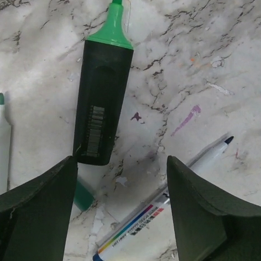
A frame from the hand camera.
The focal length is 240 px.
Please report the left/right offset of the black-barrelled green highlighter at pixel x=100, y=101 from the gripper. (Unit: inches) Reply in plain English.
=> In the left-right direction, the black-barrelled green highlighter at pixel x=100, y=101 is displaced from the claw by 0.4 in to the left.
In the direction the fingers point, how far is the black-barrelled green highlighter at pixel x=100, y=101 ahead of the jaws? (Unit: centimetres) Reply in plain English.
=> Counting only the direction the gripper points, the black-barrelled green highlighter at pixel x=100, y=101 is ahead of the jaw tips by 2.0 cm.
